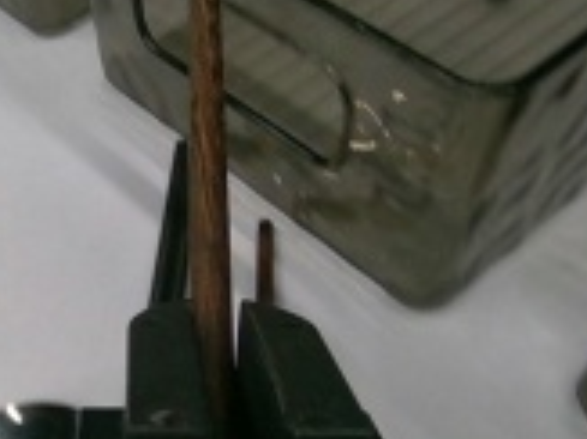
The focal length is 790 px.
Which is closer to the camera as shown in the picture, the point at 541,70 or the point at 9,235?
the point at 541,70

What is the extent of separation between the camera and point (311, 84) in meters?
0.248

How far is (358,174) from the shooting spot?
0.203 metres

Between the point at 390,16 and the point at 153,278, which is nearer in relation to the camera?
the point at 153,278

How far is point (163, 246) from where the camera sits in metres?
0.230

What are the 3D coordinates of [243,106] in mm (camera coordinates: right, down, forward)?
(-15, -32, 228)

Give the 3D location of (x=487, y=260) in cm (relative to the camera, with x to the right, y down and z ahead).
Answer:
(5.1, 1.2, 22.5)

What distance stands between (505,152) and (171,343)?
11.3 cm

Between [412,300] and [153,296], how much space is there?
0.070 meters

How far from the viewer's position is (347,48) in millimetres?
181

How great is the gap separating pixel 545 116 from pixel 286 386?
125 mm

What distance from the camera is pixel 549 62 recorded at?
0.554 feet

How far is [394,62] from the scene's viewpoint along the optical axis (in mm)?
174

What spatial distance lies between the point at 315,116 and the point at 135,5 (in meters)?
0.063

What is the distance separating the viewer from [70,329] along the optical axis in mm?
212

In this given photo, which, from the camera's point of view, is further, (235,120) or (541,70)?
(235,120)

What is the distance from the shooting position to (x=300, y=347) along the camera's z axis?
0.088m
